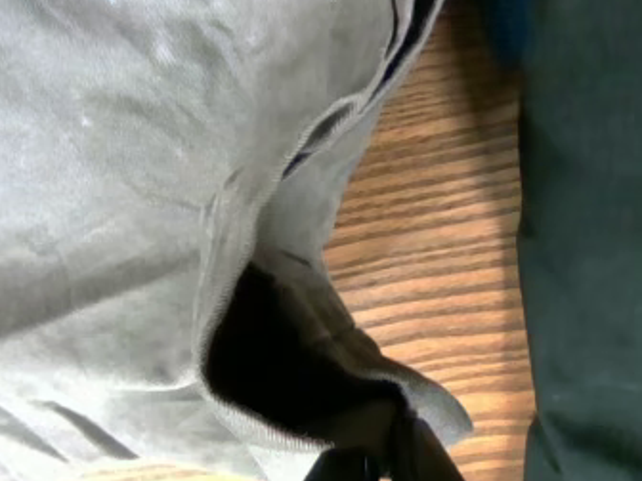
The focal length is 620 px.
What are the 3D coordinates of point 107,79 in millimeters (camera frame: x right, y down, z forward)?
(-45, -34, 135)

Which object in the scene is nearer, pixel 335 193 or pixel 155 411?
pixel 335 193

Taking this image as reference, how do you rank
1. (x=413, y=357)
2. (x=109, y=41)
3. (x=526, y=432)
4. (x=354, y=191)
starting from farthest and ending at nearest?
1. (x=526, y=432)
2. (x=413, y=357)
3. (x=354, y=191)
4. (x=109, y=41)

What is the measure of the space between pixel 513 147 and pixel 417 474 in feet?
0.29

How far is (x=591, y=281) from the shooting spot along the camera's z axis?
15.4 cm

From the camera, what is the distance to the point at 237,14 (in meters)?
0.12

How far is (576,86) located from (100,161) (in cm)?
10.7

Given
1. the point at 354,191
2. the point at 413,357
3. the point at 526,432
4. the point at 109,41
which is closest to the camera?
the point at 109,41

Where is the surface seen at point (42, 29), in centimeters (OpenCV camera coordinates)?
(-5.6, -4.3, 13.0)

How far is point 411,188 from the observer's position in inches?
5.87

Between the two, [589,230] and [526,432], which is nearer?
[589,230]

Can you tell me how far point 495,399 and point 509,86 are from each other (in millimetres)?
111

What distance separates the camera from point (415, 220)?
15.5cm

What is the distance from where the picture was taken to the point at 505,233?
15.5cm

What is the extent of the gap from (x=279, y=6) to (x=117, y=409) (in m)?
0.15

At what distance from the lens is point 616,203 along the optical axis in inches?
5.44

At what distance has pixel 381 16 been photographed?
0.377ft

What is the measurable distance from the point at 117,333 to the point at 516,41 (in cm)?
13.7

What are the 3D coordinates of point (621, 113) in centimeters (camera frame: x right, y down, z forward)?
(6.4, -2.7, 12.5)

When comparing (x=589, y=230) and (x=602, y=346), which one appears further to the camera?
(x=602, y=346)

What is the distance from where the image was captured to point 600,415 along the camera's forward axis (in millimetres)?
186

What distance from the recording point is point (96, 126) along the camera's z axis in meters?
0.14

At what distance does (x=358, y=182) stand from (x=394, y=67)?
0.04 metres
